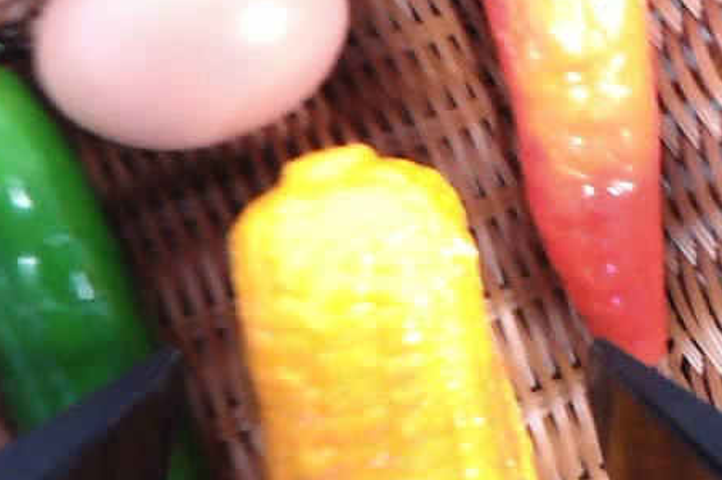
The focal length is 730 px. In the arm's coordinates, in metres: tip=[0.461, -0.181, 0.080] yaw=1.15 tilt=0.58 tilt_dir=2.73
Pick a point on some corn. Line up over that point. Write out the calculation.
Corn: at (377, 364)
Going straight down, the gripper lands at: (394, 362)
Error right in the image ~ -0.002 m
Error up in the image ~ 0.000 m
Image right, in the arm's axes = (cos(yaw), sin(yaw)) = (cos(1.15), sin(1.15)) = (0.408, 0.913)
Image up, in the arm's axes = (-sin(yaw), cos(yaw)) = (-0.913, 0.408)
Move = error right * image right + error up * image up = -0.002 * (0.408, 0.913) + 0.000 * (-0.913, 0.408) = (-0.001, -0.002) m
Target = tip + move = (0.461, -0.181) + (-0.001, -0.002) = (0.460, -0.183) m
Length of the move = sqrt((-0.001)**2 + (-0.002)**2) = 0.002 m
Lined up to begin with (within 0.02 m)? 0.002 < 0.02, so yes
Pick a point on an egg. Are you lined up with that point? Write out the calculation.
Egg: at (192, 28)
Going straight down, the gripper lands at: (394, 362)
Error right in the image ~ -0.035 m
Error up in the image ~ 0.059 m
Image right, in the arm's axes = (cos(yaw), sin(yaw)) = (cos(1.15), sin(1.15)) = (0.408, 0.913)
Image up, in the arm's axes = (-sin(yaw), cos(yaw)) = (-0.913, 0.408)
Move = error right * image right + error up * image up = -0.035 * (0.408, 0.913) + 0.059 * (-0.913, 0.408) = (-0.068, -0.008) m
Target = tip + move = (0.461, -0.181) + (-0.068, -0.008) = (0.393, -0.189) m
Length of the move = sqrt((-0.068)**2 + (-0.008)**2) = 0.068 m
Lined up (within 0.02 m)? 0.068 >= 0.02, so no
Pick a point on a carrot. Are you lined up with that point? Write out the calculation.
Carrot: at (569, 60)
Going straight down, the gripper lands at: (394, 362)
Error right in the image ~ 0.031 m
Error up in the image ~ 0.052 m
Image right, in the arm's axes = (cos(yaw), sin(yaw)) = (cos(1.15), sin(1.15)) = (0.408, 0.913)
Image up, in the arm's axes = (-sin(yaw), cos(yaw)) = (-0.913, 0.408)
Move = error right * image right + error up * image up = 0.031 * (0.408, 0.913) + 0.052 * (-0.913, 0.408) = (-0.035, 0.050) m
Target = tip + move = (0.461, -0.181) + (-0.035, 0.050) = (0.426, -0.131) m
Length of the move = sqrt((-0.035)**2 + 0.050**2) = 0.061 m
Lined up (within 0.02 m)? 0.061 >= 0.02, so no
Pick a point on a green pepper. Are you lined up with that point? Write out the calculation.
Green pepper: at (0, 220)
Going straight down, the gripper lands at: (394, 362)
Error right in the image ~ -0.071 m
Error up in the image ~ 0.026 m
Image right, in the arm's axes = (cos(yaw), sin(yaw)) = (cos(1.15), sin(1.15)) = (0.408, 0.913)
Image up, in the arm's axes = (-sin(yaw), cos(yaw)) = (-0.913, 0.408)
Move = error right * image right + error up * image up = -0.071 * (0.408, 0.913) + 0.026 * (-0.913, 0.408) = (-0.053, -0.054) m
Target = tip + move = (0.461, -0.181) + (-0.053, -0.054) = (0.408, -0.235) m
Length of the move = sqrt((-0.053)**2 + (-0.054)**2) = 0.076 m
Lined up (within 0.02 m)? 0.076 >= 0.02, so no
